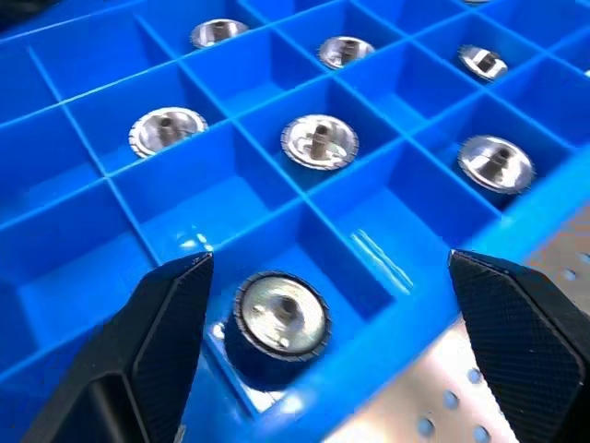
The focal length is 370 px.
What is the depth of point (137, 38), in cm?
19.9
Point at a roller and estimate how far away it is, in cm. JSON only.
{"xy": [279, 319], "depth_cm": 11.9}
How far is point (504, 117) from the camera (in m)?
0.170
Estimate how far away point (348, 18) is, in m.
0.214
